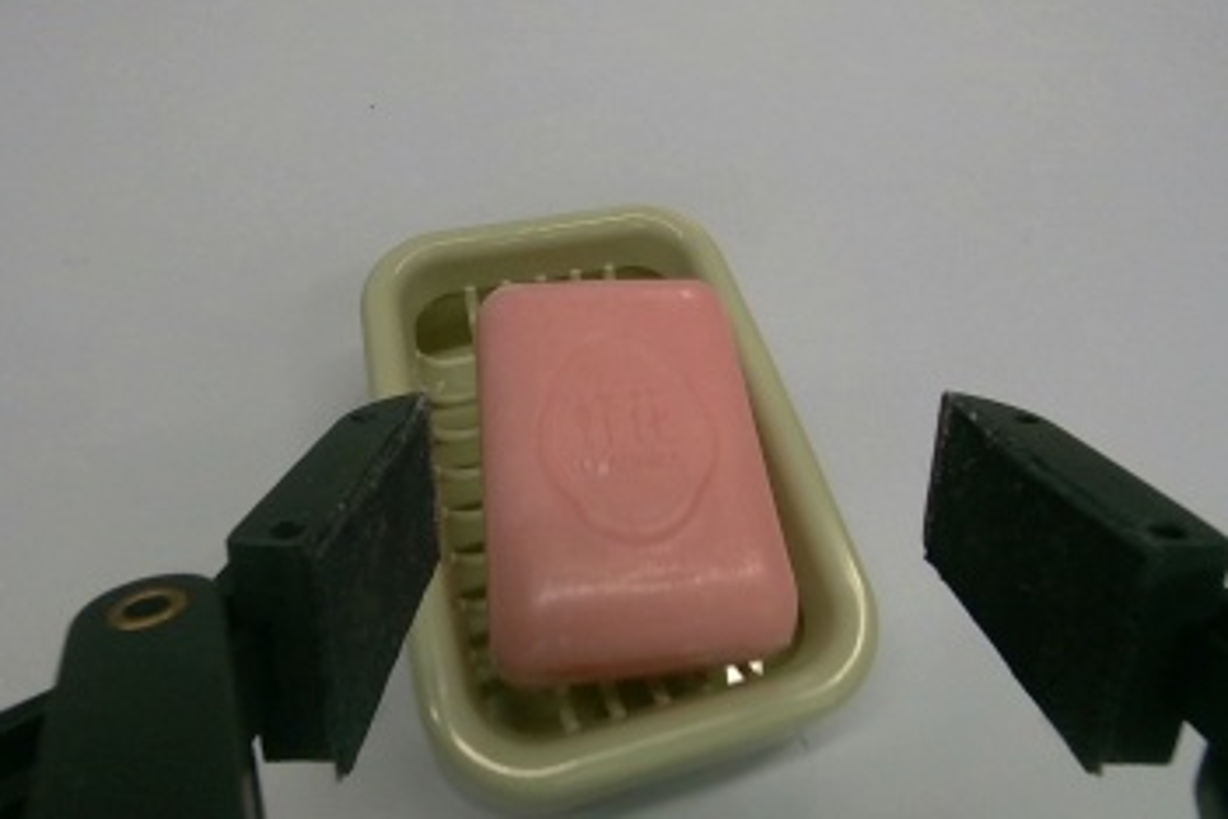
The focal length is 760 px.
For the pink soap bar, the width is 5.2 cm.
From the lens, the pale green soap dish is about 12.5 cm away.
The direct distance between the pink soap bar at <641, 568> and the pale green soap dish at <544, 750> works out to 3.4 cm.
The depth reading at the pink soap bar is 12.8 cm.
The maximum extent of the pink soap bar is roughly 7.6 cm.
